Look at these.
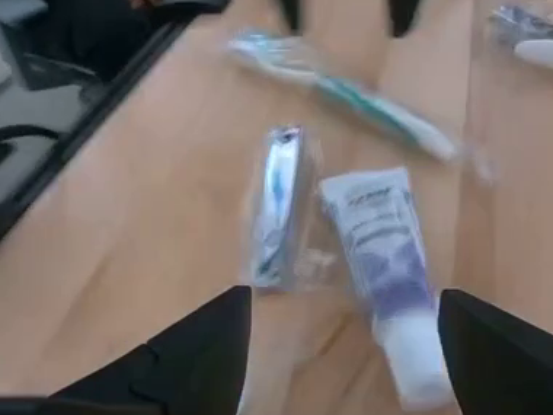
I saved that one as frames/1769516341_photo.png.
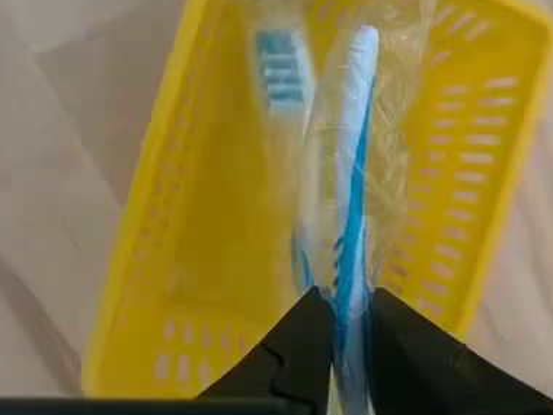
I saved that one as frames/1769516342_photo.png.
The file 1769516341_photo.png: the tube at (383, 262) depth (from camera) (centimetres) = 14.8
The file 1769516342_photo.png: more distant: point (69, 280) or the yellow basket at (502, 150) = point (69, 280)
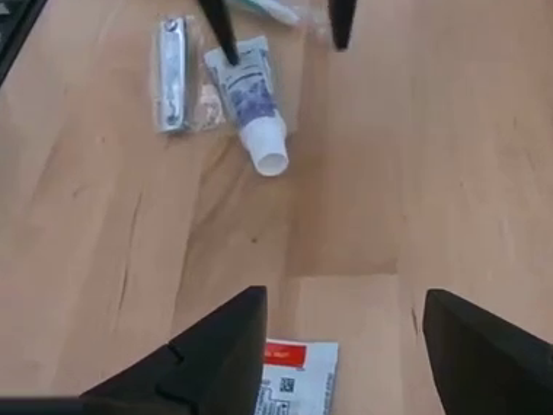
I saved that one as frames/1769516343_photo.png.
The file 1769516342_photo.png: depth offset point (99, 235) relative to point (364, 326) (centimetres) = 9.0
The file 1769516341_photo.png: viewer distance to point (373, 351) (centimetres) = 14.8
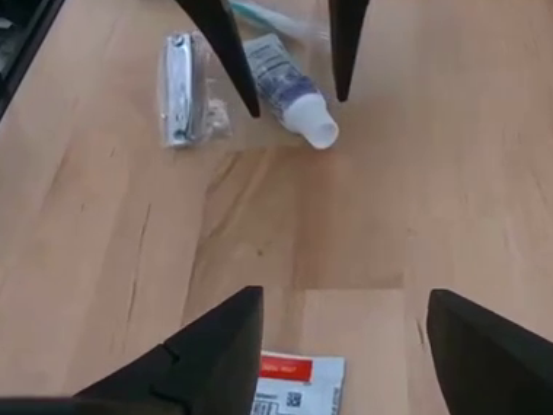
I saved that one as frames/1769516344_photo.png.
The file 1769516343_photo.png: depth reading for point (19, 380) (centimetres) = 19.7
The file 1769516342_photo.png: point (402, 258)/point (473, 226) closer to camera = point (473, 226)
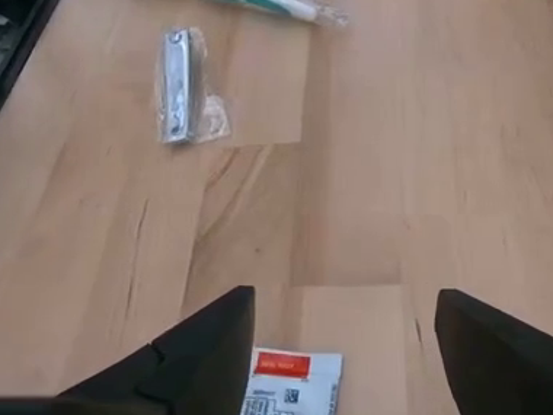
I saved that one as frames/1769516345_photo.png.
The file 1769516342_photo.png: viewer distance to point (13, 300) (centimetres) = 18.2
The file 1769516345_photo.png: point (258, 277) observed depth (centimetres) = 20.2
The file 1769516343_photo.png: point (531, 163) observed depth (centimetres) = 19.8
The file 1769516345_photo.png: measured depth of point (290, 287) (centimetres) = 19.5
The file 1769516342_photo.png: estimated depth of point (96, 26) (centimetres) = 17.9
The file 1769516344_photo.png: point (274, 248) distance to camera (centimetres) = 21.0
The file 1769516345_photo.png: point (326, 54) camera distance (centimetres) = 27.0
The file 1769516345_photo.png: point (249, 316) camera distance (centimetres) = 9.8
